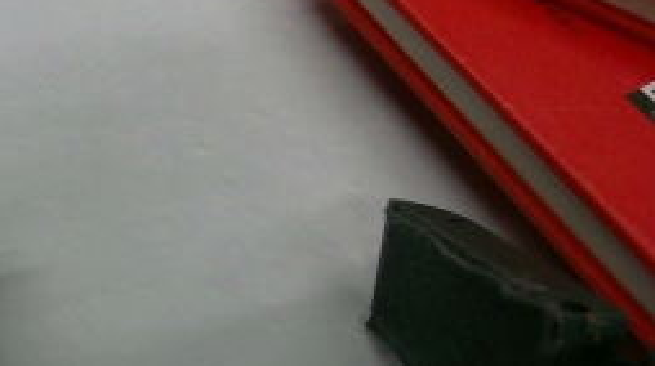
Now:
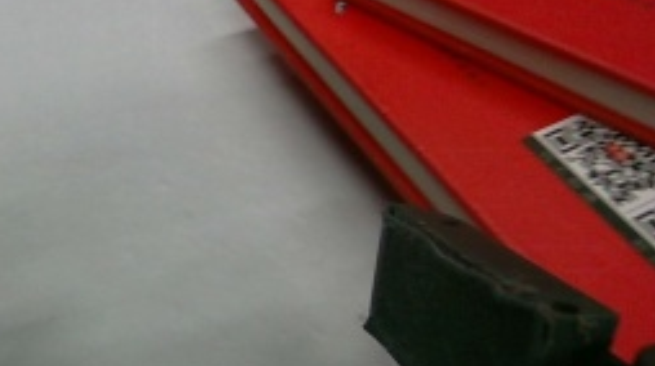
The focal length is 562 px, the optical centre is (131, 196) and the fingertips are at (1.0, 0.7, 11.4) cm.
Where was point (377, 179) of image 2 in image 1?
[443, 141]
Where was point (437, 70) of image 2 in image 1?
[521, 15]
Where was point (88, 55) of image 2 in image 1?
[112, 2]
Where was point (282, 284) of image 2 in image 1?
[336, 260]
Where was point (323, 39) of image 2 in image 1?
out of view
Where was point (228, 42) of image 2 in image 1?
out of view
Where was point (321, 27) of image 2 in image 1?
out of view
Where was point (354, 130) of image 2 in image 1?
[421, 85]
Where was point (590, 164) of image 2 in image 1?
out of view
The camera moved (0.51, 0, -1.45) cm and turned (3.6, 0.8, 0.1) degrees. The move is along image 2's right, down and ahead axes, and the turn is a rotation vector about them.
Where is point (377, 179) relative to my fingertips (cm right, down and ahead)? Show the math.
Same point in image 1: (443, 141)
Lens distortion: small
With the camera's turn undone = (443, 141) rotated by (-3.6, -0.8, -0.1) degrees = (431, 176)
Parallax in x = 431 - 377 = 54 px
Pixels from centre = 431 - 131 = 300 px
Depth = (focal length * move right - pixels from centre * move ahead) / parallax = (562 * 0.51 - 300 * (-1.45)) / 54 = (286.62 - (-435)) / 54 = 721.62 / 54 = 13.4 cm
Right of the camera = (x - centre x) * depth / focal length = (377 - 131) * 13.4 / 562 = 5.9 cm
Down from the camera = (y - centre y) * depth / focal length = (179 - 196) * 13.4 / 562 = -0.4 cm
From the fingertips = (right, down, depth) - fingertips = (5.9, -0.4, 13.4) - (1.0, 0.7, 11.4) = (4.9, -1.1, 2.0) cm
Between the fingers? no
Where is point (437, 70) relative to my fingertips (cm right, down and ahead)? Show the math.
Same point in image 1: (521, 15)
Lens distortion: small
With the camera's turn undone = (521, 15) rotated by (-3.6, -0.8, -0.1) degrees = (502, 54)
Parallax in x = 502 - 437 = 65 px
Pixels from centre = 502 - 131 = 371 px
Depth = (focal length * move right - pixels from centre * move ahead) / parallax = (562 * 0.51 - 371 * (-1.45)) / 65 = (286.62 - (-537.95)) / 65 = 824.57 / 65 = 12.7 cm
Right of the camera = (x - centre x) * depth / focal length = (437 - 131) * 12.7 / 562 = 6.9 cm
Down from the camera = (y - centre y) * depth / focal length = (70 - 196) * 12.7 / 562 = -2.8 cm
From the fingertips = (right, down, depth) - fingertips = (6.9, -2.8, 12.7) - (1.0, 0.7, 11.4) = (5.9, -3.5, 1.3) cm
Between the fingers? no
